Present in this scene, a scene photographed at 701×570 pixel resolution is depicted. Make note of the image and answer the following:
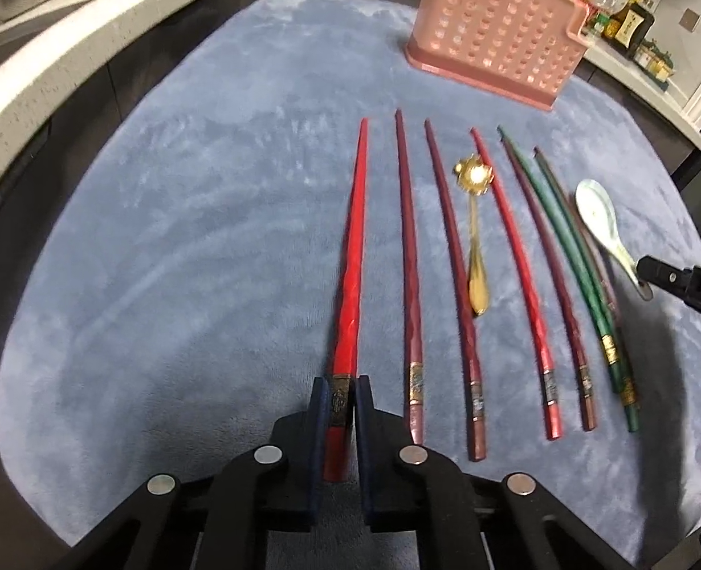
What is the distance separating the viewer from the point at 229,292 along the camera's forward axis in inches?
6.57

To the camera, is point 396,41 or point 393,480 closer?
point 393,480

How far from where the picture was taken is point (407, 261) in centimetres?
19.1

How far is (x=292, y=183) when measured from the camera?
20.6cm

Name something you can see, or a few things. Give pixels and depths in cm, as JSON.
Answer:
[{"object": "blue-grey mat", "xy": [169, 267], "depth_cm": 16.7}, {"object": "gold flower-shaped spoon", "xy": [476, 234], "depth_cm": 21.3}]

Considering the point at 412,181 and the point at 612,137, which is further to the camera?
the point at 612,137

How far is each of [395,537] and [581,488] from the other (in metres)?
0.116

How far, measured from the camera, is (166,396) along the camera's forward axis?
0.454ft

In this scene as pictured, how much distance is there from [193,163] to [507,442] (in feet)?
0.813

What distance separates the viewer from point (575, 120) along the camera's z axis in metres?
0.346

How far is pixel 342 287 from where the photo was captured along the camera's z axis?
17.8 cm

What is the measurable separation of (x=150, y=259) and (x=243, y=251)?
5.2 centimetres

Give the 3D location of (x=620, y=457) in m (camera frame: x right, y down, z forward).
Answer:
(0.178, 0.110, 0.157)

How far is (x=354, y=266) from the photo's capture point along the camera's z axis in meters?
0.178

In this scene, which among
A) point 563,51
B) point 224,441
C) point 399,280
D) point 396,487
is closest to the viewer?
point 396,487

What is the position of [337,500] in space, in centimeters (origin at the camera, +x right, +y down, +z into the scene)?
(-0.5, 9.3, 13.2)

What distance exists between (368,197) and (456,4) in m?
0.231

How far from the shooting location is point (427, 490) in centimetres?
6.1
